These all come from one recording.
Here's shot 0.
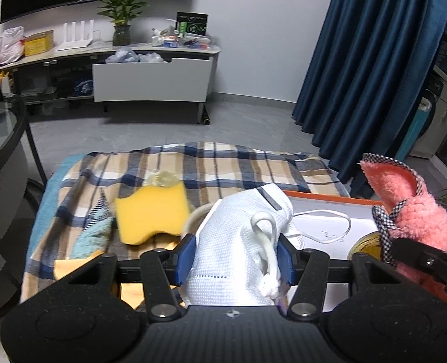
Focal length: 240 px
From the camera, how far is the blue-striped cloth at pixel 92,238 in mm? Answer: 243 mm
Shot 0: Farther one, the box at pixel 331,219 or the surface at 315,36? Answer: The surface at 315,36
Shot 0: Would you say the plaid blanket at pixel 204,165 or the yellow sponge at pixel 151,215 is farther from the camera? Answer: The plaid blanket
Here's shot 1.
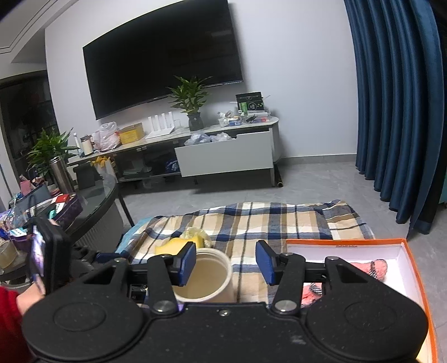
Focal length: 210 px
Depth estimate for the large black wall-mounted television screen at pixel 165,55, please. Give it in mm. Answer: 1220 mm
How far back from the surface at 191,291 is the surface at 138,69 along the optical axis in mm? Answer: 1022 mm
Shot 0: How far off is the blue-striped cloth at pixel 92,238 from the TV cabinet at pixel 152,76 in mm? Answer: 924 mm
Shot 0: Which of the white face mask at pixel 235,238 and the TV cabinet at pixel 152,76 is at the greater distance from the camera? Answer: The TV cabinet
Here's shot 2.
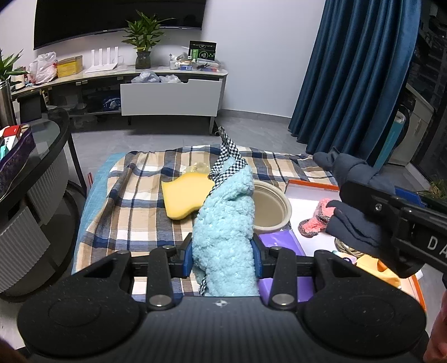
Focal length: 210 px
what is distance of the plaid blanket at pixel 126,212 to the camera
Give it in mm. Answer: 320 mm
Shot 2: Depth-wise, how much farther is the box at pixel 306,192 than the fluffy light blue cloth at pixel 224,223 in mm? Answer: 282 mm
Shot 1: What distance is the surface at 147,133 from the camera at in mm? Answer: 1564 mm
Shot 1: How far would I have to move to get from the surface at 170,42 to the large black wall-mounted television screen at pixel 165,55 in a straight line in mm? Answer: 110 mm
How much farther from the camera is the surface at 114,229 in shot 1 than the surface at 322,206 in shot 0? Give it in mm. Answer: 328 mm
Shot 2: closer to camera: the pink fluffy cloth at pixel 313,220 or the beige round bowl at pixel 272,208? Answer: The beige round bowl
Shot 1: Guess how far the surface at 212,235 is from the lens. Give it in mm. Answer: 440 mm
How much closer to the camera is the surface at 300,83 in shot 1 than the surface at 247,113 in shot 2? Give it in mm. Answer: 375 mm
